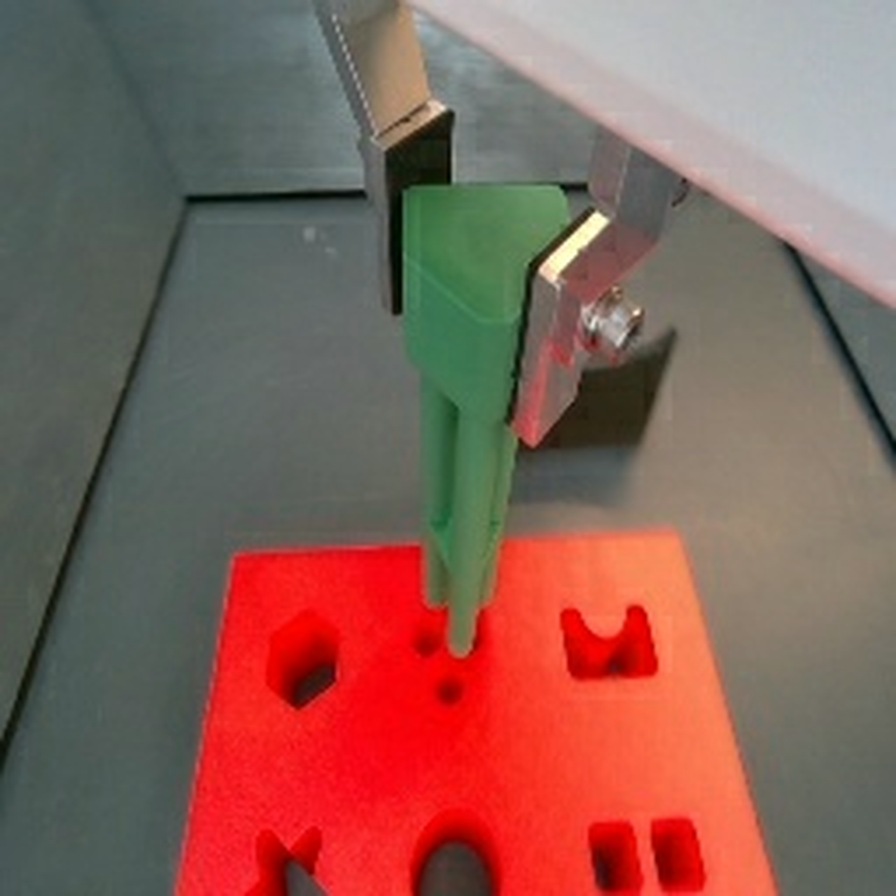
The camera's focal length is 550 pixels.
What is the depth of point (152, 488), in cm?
35.5
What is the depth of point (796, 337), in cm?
41.7
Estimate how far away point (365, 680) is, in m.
0.24
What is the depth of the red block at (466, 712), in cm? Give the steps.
Actual span ≈ 22.6 cm
Endpoints: (208, 712), (726, 712)
Span in pixels = 726 - 208 = 518 px
Depth = focal length × actual span / span in pixels = 550 × 22.6 / 518 = 24.0 cm
